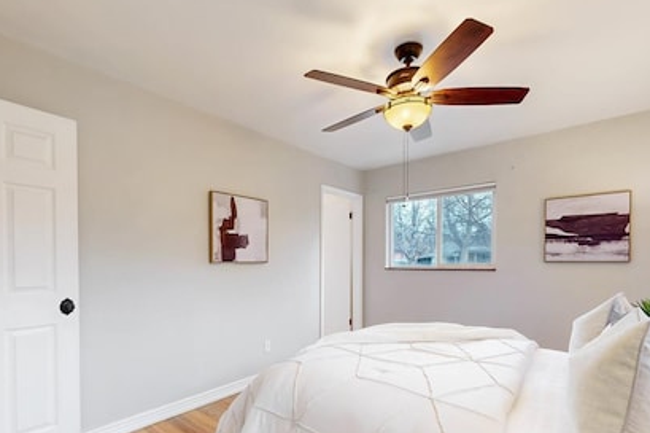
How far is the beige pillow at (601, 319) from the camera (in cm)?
168.2
